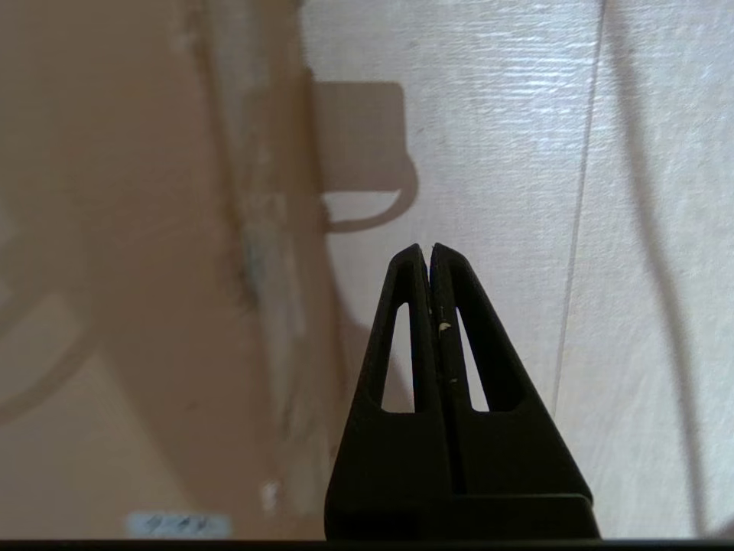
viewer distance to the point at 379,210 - 27.0 centimetres.
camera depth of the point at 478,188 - 27.7 centimetres.
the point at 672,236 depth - 28.5 centimetres.
